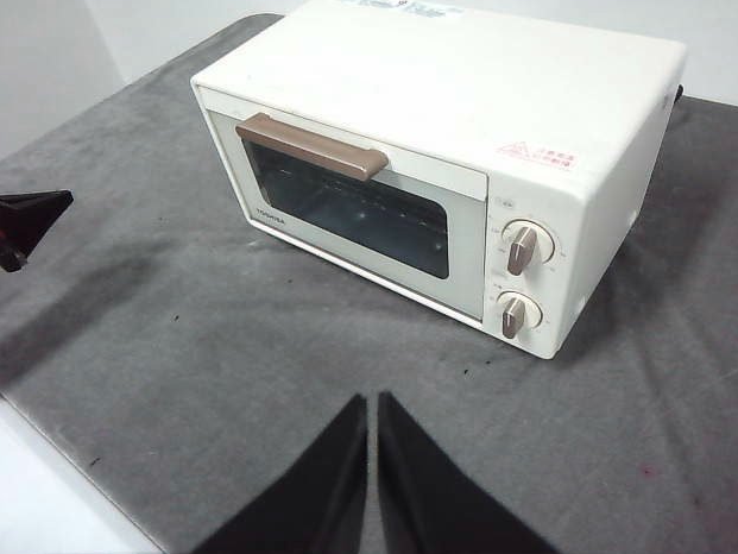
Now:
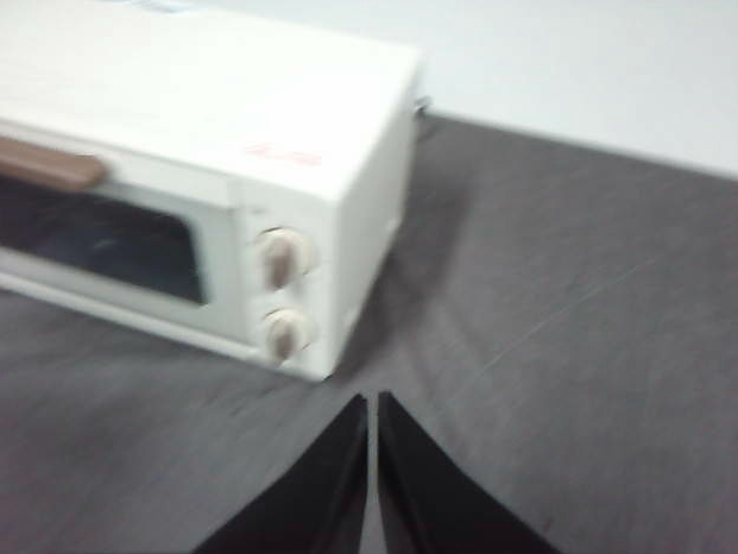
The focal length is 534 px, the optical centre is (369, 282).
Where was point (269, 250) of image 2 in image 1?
[510, 239]
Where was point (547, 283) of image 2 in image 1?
out of view
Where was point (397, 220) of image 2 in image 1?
[638, 212]
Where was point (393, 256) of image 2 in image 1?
[630, 248]
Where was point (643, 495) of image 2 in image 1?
out of view
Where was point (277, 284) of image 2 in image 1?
[514, 270]
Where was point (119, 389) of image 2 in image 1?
[368, 338]
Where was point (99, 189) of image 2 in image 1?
[375, 177]
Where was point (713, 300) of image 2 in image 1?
out of view
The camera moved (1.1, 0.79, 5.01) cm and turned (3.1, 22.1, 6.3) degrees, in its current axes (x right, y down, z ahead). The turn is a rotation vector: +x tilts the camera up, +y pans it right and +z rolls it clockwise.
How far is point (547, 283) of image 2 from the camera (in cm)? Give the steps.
Match in image 1: out of view, so can't triangulate
Estimated depth ≈ 55.0 cm
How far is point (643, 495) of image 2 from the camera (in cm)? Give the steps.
Match in image 1: out of view, so can't triangulate
Estimated depth ≈ 40.0 cm
